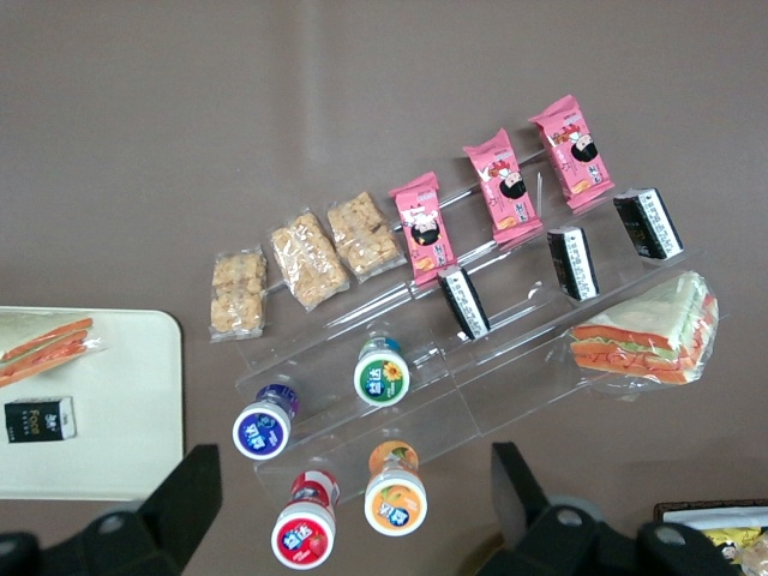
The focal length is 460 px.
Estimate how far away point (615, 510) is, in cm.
65.0
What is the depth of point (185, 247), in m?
0.607
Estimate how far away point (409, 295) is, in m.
0.610
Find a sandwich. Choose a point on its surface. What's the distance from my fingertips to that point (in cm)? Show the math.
Where the fingertips would meet: pixel (360, 447), depth: about 15.5 cm
Sandwich: pixel (657, 335), depth: about 37.6 cm
Forward = object depth - fingertip depth = 37.6 - 15.5 = 22.1 cm
Right of the fingertips: about 22.9 cm
Down from the fingertips: about -1.5 cm
Total distance = sqrt(forward^2 + right^2 + down^2) = sqrt(22.1^2 + 22.9^2 + (-1.5)^2) = 31.9 cm
